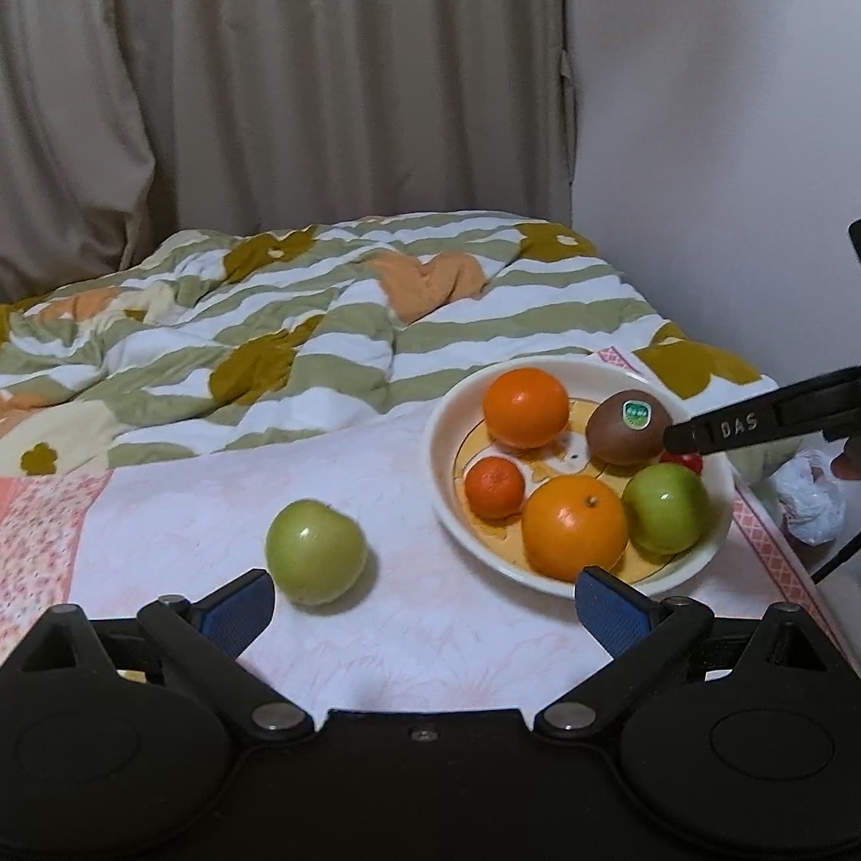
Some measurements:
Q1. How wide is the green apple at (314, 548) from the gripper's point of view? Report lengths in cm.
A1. 5.3 cm

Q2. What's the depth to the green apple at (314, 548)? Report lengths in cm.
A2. 24.2 cm

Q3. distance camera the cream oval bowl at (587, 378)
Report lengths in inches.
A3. 14.0 in

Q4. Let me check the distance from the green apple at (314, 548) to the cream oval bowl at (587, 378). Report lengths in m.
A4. 0.237 m

